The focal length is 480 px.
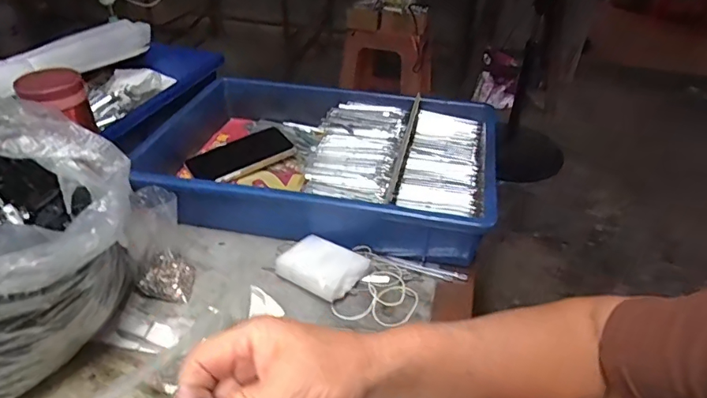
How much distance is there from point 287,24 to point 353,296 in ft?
6.760

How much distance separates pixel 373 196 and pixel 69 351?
0.349 metres

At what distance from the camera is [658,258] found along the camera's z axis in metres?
1.374

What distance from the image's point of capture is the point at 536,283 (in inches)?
53.58

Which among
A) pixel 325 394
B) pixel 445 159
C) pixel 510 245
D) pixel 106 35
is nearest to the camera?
pixel 325 394

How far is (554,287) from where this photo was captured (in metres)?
1.361

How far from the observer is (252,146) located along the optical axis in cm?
70.6

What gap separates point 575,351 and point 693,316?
0.242ft

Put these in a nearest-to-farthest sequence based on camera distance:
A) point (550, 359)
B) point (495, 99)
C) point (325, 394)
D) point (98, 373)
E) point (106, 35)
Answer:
point (325, 394), point (550, 359), point (98, 373), point (106, 35), point (495, 99)

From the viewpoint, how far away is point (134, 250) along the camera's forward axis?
0.488 meters

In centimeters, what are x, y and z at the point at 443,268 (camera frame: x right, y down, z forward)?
(9.7, 7.5, 52.2)

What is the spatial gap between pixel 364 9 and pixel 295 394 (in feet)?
5.015

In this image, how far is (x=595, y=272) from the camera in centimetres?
140.0

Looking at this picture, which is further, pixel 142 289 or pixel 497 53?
pixel 497 53

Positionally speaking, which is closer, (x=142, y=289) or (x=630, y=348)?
(x=630, y=348)

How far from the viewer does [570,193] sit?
62.85 inches

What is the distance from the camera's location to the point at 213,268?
0.533m

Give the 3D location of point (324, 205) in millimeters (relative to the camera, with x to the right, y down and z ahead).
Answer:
(-31, 7, 514)

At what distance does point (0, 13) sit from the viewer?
195.2 cm

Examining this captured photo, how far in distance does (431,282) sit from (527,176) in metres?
1.845

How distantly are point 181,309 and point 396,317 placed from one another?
21.5cm

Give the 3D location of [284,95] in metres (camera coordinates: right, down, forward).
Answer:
(-0.105, -0.157, 0.738)
